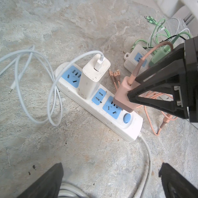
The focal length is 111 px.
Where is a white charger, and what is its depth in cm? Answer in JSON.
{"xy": [94, 75], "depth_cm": 15.1}
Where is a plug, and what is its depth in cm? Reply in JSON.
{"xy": [123, 95], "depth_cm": 17.8}
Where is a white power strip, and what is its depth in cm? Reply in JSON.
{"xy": [130, 132], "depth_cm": 20.9}
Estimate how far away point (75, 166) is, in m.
0.181
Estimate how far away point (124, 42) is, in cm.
34.9
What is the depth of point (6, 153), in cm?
15.4
